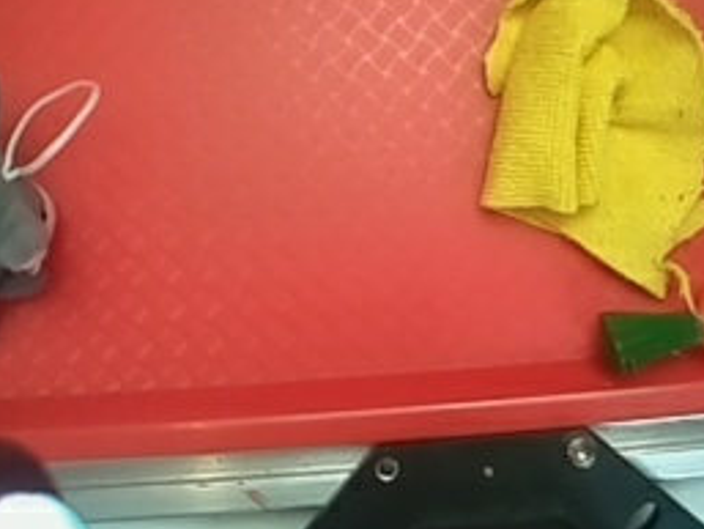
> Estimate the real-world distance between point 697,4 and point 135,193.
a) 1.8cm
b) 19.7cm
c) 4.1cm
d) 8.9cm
b
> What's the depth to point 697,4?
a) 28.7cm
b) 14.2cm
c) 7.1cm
a
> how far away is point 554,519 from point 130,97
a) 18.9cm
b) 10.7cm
a
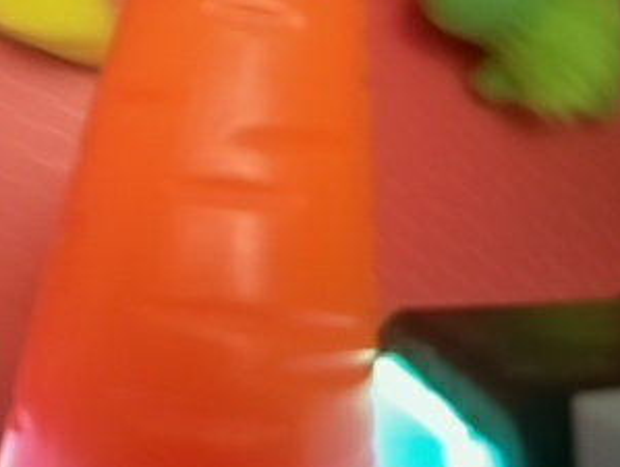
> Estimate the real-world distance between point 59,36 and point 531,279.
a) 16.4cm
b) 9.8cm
a
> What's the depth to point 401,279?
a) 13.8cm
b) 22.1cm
b
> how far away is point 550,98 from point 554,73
0.8cm
